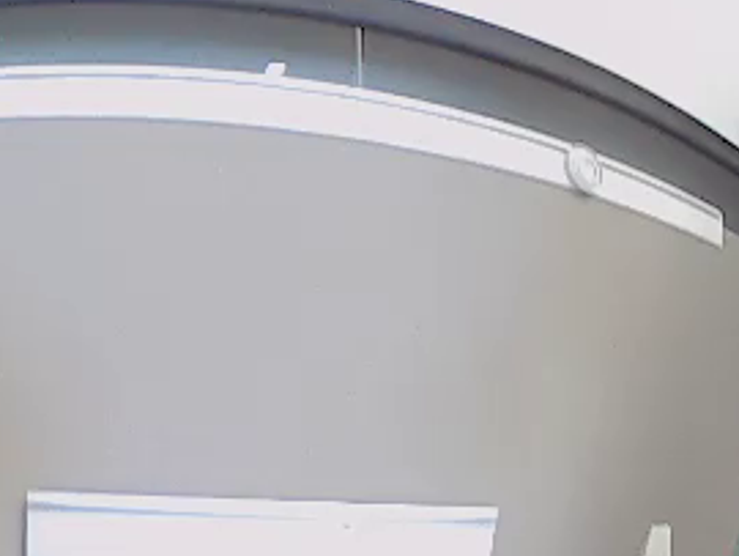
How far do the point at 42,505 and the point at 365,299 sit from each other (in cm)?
24.1

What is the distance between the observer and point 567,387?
544 mm

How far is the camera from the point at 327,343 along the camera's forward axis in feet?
1.608

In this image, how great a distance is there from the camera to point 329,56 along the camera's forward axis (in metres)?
0.561

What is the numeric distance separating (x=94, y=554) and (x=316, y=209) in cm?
25.7

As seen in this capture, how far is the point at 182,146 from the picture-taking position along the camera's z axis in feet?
1.515

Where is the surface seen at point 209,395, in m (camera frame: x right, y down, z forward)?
(-0.100, 0.074, 0.470)

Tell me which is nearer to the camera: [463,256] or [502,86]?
[463,256]

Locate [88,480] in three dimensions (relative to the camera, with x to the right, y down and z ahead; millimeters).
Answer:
(-174, 126, 451)

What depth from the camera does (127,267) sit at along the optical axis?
454 millimetres

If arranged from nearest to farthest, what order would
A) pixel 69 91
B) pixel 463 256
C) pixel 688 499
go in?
pixel 69 91, pixel 463 256, pixel 688 499

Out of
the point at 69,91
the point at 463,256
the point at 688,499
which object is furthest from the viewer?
the point at 688,499

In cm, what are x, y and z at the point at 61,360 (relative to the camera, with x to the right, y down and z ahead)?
(-18.6, 4.8, 44.4)

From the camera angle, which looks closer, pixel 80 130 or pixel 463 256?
pixel 80 130

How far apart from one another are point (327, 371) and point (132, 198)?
0.162 m

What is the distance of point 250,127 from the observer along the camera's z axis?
0.473 m

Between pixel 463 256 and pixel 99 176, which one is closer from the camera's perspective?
pixel 99 176

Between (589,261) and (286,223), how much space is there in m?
0.235

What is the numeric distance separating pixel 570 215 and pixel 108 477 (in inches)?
14.91

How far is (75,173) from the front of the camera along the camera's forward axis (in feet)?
1.454

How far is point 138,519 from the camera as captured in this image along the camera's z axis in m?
0.445

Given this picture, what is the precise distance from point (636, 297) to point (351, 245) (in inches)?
9.67

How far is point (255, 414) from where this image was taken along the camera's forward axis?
1.570 ft
